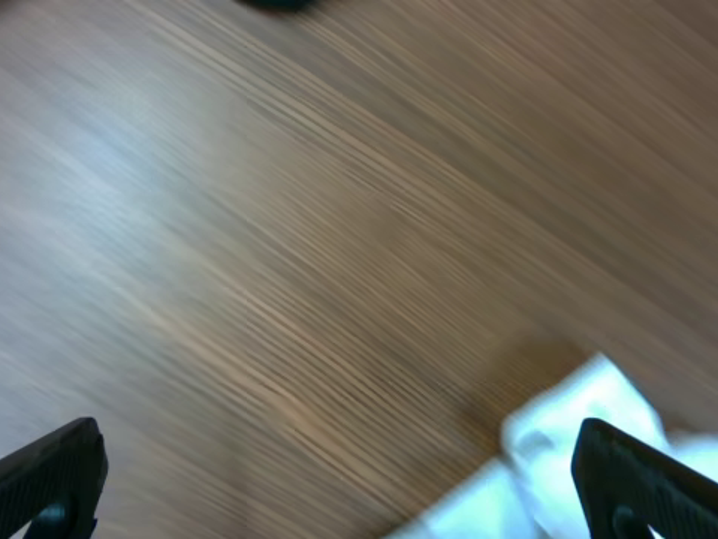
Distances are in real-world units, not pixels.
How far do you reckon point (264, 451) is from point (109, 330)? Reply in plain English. Close to 2.9 inches.
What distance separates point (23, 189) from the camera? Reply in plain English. Somewhere near 7.0 inches.
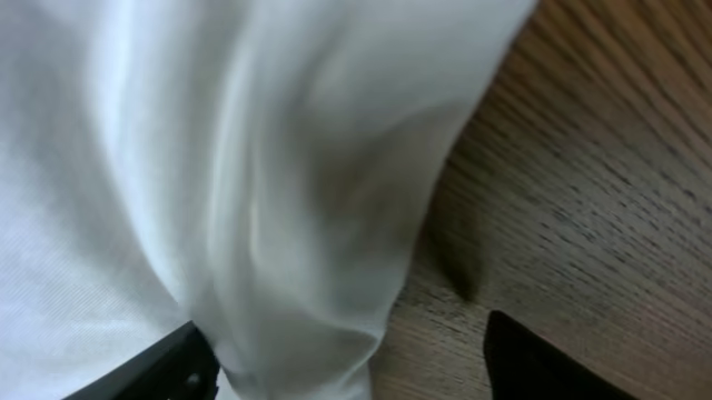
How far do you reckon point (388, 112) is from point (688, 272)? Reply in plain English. Close to 4.0 inches.
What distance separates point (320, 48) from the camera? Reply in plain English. Somewhere near 2.7 inches.
